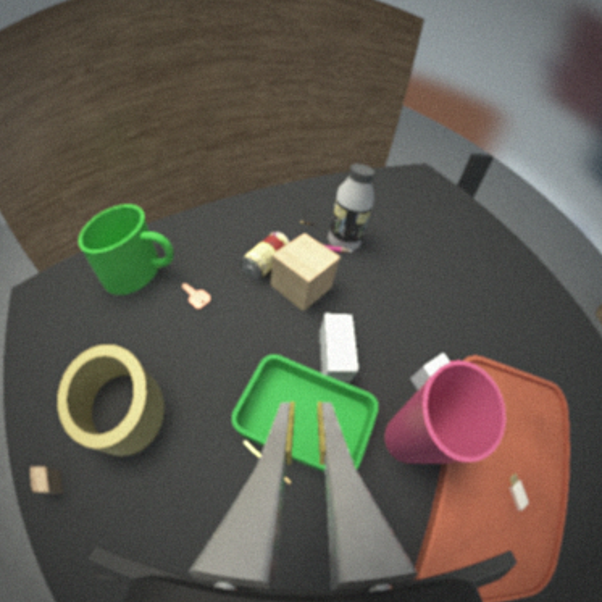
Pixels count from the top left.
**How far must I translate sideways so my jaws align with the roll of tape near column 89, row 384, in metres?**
Left: 0.220 metres

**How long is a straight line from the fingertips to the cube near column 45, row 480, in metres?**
0.269 metres

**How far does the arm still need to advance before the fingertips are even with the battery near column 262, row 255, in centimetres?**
20.6 centimetres

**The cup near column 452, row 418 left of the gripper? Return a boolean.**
False

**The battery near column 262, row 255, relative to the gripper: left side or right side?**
Left

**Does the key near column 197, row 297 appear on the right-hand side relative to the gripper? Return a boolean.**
False

